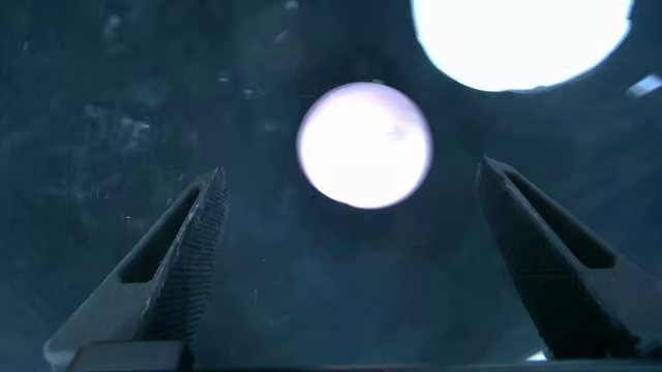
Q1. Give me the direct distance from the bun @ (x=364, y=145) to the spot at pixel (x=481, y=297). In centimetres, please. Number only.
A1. 18.3

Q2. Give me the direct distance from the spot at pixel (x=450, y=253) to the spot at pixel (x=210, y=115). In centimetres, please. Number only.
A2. 19.1

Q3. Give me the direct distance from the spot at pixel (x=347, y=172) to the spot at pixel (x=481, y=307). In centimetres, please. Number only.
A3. 18.7

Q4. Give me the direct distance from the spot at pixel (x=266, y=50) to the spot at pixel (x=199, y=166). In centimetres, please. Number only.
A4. 7.6

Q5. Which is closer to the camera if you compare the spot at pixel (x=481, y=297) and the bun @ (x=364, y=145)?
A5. bun @ (x=364, y=145)

